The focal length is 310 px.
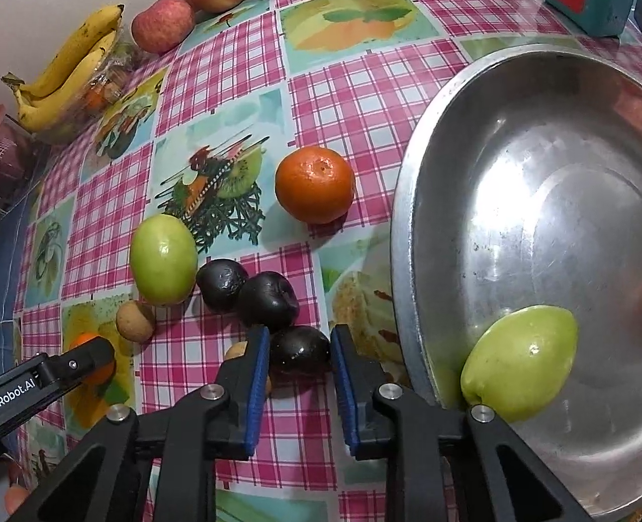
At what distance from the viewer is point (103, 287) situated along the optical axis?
0.631ft

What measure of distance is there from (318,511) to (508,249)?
150mm

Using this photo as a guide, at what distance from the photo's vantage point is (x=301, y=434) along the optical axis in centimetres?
12.7

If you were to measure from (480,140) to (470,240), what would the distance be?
0.049 m

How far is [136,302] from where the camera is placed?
0.158 meters

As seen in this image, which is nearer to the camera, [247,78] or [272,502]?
[272,502]

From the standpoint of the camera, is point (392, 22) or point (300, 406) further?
point (392, 22)

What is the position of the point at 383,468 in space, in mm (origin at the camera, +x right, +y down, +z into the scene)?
(29, 91, 112)

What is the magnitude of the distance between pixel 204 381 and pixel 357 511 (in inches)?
4.08

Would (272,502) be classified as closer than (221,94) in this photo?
Yes

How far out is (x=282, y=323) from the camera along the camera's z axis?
0.129 metres

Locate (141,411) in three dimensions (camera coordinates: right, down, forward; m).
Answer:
(-0.112, 0.097, 0.155)

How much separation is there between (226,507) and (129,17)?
525 millimetres

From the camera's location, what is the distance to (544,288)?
112mm

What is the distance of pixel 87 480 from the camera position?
4.1cm

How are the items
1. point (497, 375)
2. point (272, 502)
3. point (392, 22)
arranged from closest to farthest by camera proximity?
point (497, 375) → point (272, 502) → point (392, 22)

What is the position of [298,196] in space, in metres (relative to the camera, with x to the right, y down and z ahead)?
(-0.009, -0.027, 0.129)

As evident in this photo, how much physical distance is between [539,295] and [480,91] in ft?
0.319

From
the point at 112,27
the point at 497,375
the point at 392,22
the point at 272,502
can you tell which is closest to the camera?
the point at 497,375

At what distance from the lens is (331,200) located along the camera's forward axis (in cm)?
12.9

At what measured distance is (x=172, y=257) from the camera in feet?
0.463

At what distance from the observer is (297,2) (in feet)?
0.724

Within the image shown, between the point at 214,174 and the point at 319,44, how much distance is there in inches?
4.98
